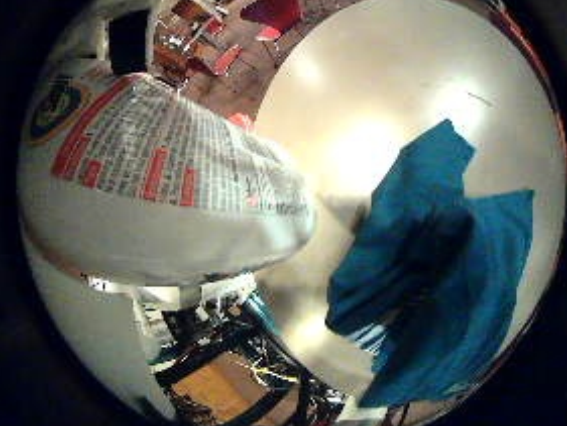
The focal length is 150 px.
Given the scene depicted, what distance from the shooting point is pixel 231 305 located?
0.39m

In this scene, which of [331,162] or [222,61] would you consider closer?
[331,162]

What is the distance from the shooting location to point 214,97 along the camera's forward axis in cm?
169.9

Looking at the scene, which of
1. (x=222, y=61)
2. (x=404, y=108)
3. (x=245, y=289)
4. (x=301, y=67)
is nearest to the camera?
(x=404, y=108)

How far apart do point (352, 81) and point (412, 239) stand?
0.22m

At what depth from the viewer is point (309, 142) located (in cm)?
19.5

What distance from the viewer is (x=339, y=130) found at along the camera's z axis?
171 millimetres

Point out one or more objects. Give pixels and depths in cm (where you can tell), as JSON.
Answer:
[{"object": "round white table", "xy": [376, 101], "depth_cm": 14.1}, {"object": "blue cloth", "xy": [436, 263]}, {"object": "spray bottle", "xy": [144, 182]}]

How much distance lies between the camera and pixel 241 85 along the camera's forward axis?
1.41 metres

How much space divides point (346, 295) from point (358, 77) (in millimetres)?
283

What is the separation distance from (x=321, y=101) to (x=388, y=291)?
9.78 inches

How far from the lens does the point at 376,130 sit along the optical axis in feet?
0.48

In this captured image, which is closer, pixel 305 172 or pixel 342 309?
pixel 342 309

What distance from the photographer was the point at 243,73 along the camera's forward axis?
4.652ft

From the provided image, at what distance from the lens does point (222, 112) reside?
5.087ft

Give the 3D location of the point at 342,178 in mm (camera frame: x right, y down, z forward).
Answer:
(71, -40, 173)

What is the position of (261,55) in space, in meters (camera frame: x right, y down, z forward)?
(-0.340, -1.978, 1.279)

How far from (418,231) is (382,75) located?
0.21 metres
